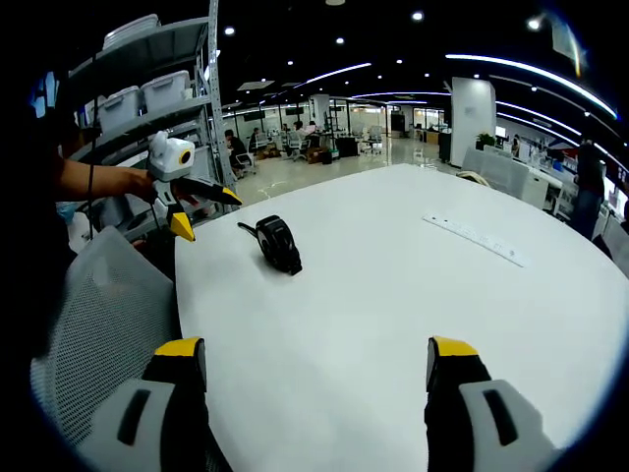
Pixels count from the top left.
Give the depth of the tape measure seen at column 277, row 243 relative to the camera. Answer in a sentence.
Measured from the camera, the tape measure seen at column 277, row 243 is 34.2cm away.

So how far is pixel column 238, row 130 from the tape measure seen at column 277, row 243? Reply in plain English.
Straight-line distance, pixel column 238, row 130 to the tape measure seen at column 277, row 243: 623.1cm.

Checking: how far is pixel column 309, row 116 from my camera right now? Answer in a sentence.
In this image, the depth of pixel column 309, row 116 is roughly 553.3cm.

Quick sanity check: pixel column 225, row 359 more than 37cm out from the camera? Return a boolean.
False

